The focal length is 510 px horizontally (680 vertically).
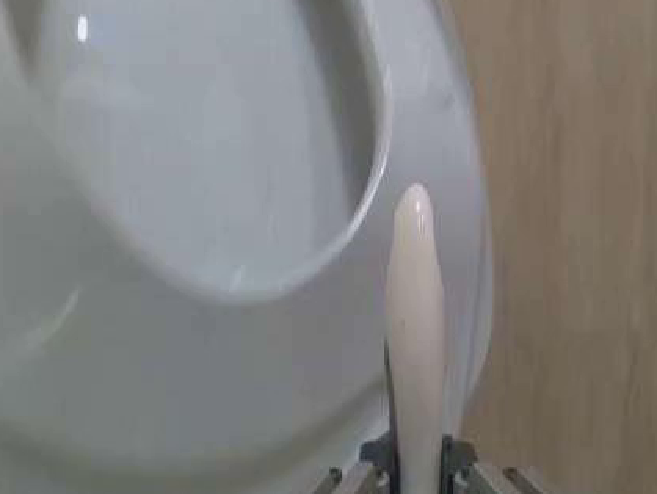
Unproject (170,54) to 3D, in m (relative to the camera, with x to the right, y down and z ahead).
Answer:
(-0.099, -0.091, 0.347)

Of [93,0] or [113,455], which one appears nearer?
[113,455]

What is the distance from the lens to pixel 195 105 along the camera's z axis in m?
0.346

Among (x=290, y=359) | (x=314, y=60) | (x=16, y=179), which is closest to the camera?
(x=16, y=179)

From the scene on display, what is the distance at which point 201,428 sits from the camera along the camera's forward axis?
24.1 centimetres

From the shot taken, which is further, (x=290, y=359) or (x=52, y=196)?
(x=290, y=359)

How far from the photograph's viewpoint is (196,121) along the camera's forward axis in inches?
13.56

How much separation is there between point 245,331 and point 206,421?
0.118 ft

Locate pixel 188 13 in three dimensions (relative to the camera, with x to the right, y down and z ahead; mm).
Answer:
(-91, -116, 362)

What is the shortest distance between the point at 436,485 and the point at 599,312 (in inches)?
19.88

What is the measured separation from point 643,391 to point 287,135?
446 millimetres

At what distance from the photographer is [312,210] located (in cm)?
35.7

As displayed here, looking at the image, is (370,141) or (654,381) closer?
(370,141)

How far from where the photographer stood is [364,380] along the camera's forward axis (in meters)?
0.295

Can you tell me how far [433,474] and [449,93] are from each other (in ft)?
0.832

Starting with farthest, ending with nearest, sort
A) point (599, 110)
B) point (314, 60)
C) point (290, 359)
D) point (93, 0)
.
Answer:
point (599, 110)
point (314, 60)
point (93, 0)
point (290, 359)

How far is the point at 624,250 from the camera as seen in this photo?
556 mm

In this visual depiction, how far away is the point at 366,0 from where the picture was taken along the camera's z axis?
361 millimetres

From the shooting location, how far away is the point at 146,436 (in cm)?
22.8

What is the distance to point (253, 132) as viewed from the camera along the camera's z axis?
1.183ft

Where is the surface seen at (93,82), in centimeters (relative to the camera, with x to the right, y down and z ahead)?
(-13.4, -7.0, 31.8)

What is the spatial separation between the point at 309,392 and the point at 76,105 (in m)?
0.178

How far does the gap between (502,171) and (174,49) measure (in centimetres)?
50.9
